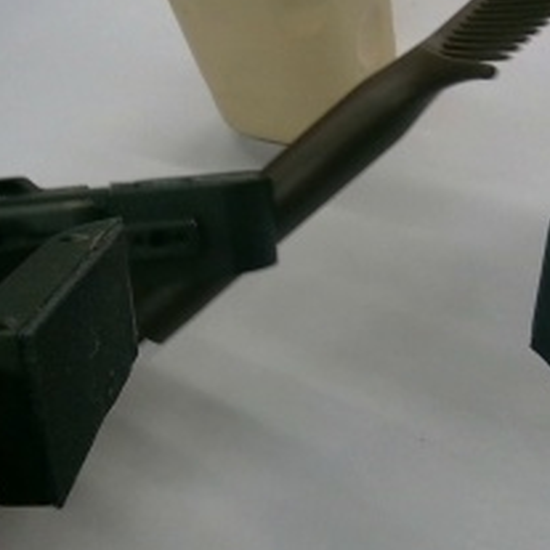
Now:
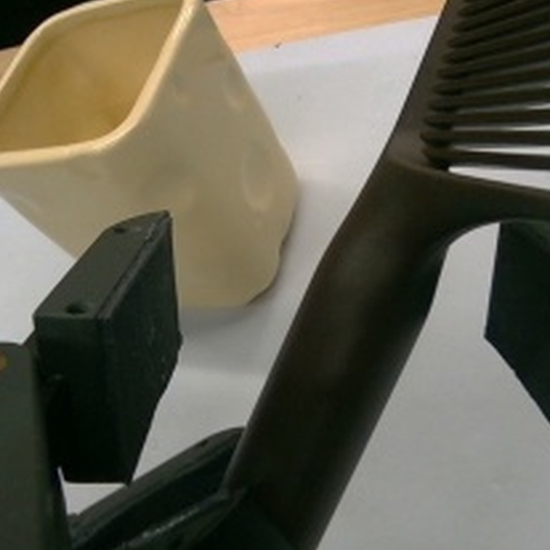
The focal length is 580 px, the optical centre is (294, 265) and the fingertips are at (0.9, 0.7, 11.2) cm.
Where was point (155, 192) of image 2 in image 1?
[291, 11]
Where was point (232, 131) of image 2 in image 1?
out of view
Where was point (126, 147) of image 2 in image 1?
out of view
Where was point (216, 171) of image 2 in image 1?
[343, 11]
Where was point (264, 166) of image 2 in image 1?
[377, 30]
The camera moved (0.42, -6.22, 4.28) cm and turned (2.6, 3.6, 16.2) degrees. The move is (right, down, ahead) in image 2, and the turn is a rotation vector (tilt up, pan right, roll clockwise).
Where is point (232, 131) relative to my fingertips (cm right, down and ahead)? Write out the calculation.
Same point in image 1: out of view, so can't triangulate
Estimated depth ~ 21.5 cm
Right of the camera = (x - centre x) * depth / focal length = (232 - 294) * 21.5 / 580 = -2.3 cm
Down from the camera = (y - centre y) * depth / focal length = (131 - 265) * 21.5 / 580 = -5.0 cm
From the fingertips = (right, down, depth) - fingertips = (-2.3, -5.0, 21.5) - (0.9, 0.7, 11.2) = (-3.2, -5.7, 10.3) cm
Between the fingers? no
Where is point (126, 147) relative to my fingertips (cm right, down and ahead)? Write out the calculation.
Same point in image 1: out of view, so can't triangulate
Estimated depth ~ 17.4 cm
Right of the camera = (x - centre x) * depth / focal length = (126 - 294) * 17.4 / 580 = -5.0 cm
Down from the camera = (y - centre y) * depth / focal length = (147 - 265) * 17.4 / 580 = -3.5 cm
From the fingertips = (right, down, depth) - fingertips = (-5.0, -3.5, 17.4) - (0.9, 0.7, 11.2) = (-5.9, -4.2, 6.2) cm
Between the fingers? no
